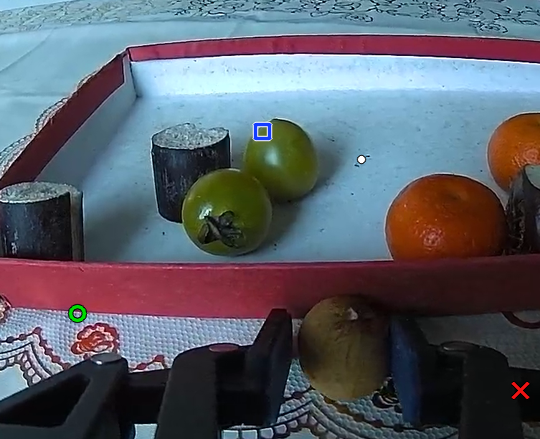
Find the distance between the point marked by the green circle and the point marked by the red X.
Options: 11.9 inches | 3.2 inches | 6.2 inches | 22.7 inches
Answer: 6.2 inches
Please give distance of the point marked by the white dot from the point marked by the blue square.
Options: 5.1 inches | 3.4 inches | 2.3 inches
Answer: 2.3 inches
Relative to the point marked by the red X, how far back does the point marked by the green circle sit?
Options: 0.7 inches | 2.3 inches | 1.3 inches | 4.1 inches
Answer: 4.1 inches
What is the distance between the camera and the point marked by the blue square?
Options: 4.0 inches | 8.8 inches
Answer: 8.8 inches
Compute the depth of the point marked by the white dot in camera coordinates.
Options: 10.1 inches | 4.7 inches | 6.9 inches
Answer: 10.1 inches
